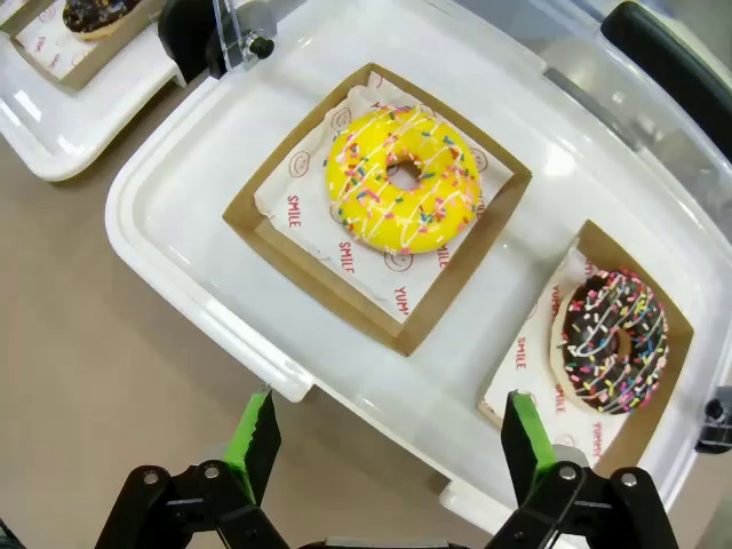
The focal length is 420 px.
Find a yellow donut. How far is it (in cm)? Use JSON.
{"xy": [397, 222], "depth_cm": 22.8}
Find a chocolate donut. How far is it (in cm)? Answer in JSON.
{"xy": [609, 353], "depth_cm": 22.1}
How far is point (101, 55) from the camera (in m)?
0.24
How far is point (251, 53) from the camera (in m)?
0.23
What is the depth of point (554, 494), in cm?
7.9
